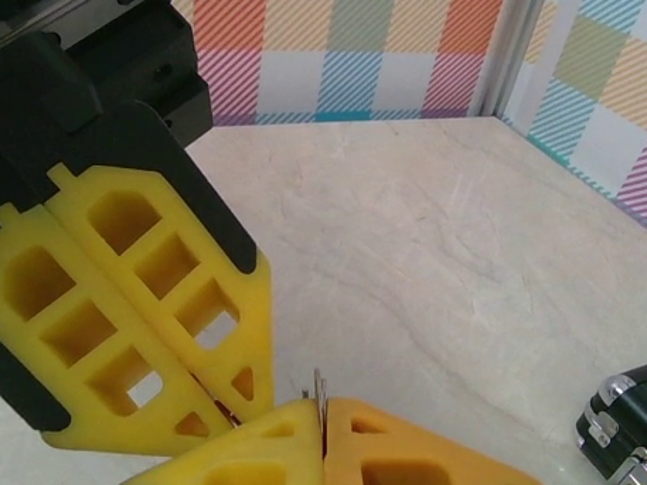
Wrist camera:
Estimate depth: point x=377, y=214. Measure in centimeters.

56.2 centimetres

Estimate depth: point x=617, y=236. Measure in centimeters.

60.1 centimetres

Estimate depth: point x=65, y=303. Measure in centimeters.

9.6 centimetres

Estimate depth: point x=89, y=26. Measure in centimeters.

11.5 centimetres

